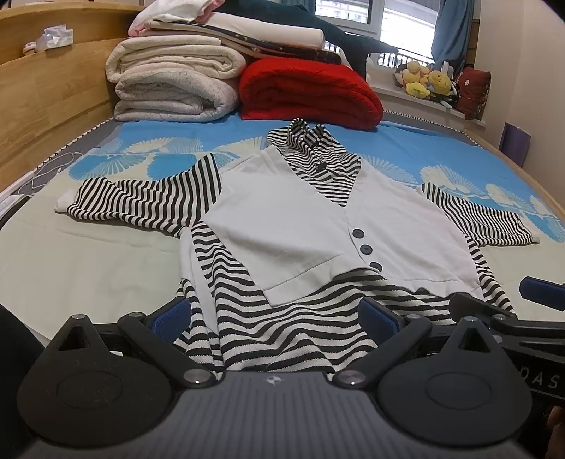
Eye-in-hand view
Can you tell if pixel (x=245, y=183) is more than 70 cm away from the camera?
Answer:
No.
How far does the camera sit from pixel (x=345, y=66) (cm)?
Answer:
92.7 cm.
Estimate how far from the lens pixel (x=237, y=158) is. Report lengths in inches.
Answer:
25.4 in.
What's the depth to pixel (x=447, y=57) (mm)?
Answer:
1396 mm.
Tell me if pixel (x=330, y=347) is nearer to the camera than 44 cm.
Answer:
Yes.
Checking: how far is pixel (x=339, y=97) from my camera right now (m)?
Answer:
0.885 m.
